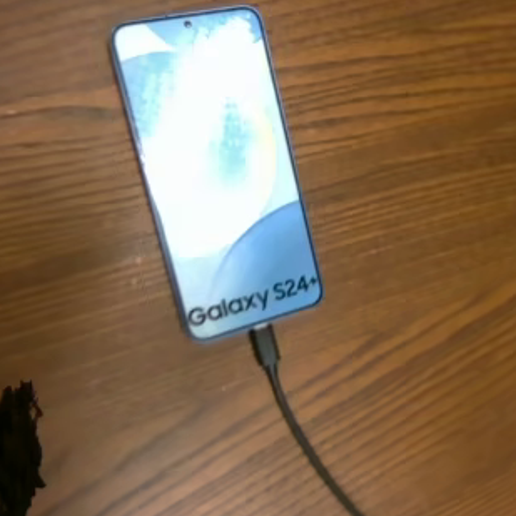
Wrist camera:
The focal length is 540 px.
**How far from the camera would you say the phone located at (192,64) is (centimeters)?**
About 26.3 cm

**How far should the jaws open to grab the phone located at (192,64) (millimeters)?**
About 73 mm

